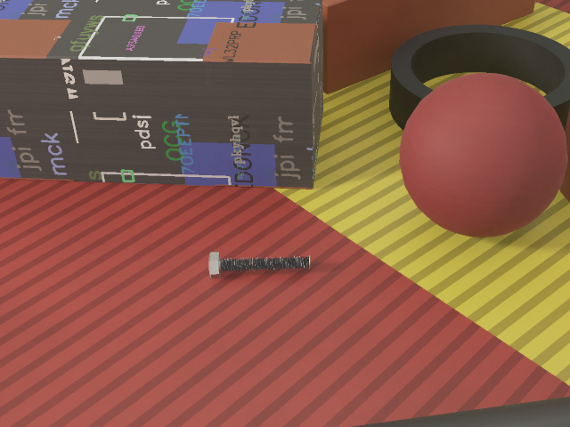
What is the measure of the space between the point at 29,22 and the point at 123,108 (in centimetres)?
6.3

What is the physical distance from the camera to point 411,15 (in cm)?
46.7

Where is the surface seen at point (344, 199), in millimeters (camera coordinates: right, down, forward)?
(27, -6, 384)

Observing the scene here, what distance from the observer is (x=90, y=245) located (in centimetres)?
36.4

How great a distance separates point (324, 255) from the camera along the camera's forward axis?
354mm

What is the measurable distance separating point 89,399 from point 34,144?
0.142 m

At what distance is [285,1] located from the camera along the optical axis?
399 mm

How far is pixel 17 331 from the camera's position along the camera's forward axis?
32.4 cm

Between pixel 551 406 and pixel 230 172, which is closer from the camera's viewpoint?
pixel 551 406

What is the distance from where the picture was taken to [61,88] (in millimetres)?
370

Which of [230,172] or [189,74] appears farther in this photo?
[230,172]

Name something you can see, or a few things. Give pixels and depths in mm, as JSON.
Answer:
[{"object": "bolt", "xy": [254, 263], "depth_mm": 341}]

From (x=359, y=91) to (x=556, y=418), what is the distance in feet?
0.813

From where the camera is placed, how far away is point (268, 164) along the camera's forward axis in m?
0.383

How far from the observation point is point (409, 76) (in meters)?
0.423

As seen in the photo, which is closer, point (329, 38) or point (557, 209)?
point (557, 209)

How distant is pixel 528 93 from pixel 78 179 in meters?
0.205

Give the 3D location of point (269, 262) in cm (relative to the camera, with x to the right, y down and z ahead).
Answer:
(-0.6, 2.0, 34.1)
